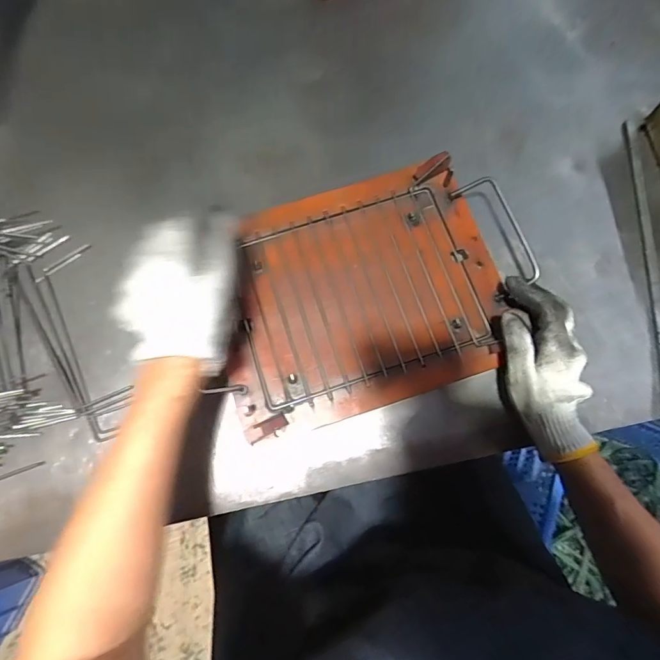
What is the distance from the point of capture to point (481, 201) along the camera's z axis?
1.614ft

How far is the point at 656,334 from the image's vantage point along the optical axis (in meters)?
0.452

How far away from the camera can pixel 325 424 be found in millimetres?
431

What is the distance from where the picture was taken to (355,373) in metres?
0.442

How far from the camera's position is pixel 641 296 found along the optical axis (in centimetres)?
46.4

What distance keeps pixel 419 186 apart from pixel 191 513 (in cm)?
43.0

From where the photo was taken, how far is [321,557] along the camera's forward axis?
0.464 meters

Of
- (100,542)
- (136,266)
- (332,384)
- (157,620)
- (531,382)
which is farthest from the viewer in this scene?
(157,620)

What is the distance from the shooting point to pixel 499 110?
1.700 feet

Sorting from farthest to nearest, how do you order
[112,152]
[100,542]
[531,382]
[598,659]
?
[112,152] > [531,382] > [100,542] > [598,659]

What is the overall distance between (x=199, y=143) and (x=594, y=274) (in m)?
0.478

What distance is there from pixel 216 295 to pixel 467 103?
398 millimetres

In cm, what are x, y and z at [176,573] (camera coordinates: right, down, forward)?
(-37.3, 59.4, 105.1)

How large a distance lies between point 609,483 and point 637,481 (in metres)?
0.847

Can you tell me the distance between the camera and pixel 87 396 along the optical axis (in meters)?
0.443

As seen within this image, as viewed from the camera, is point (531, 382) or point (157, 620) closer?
point (531, 382)

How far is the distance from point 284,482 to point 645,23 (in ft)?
2.493

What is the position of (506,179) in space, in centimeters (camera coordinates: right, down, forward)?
(20.6, -17.6, 50.5)

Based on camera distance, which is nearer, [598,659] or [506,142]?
[598,659]

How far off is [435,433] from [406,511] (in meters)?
0.122

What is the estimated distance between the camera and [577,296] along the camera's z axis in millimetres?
468

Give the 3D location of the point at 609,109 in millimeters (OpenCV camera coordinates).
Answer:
(326, -257, 504)

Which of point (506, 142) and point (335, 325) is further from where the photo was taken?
point (506, 142)
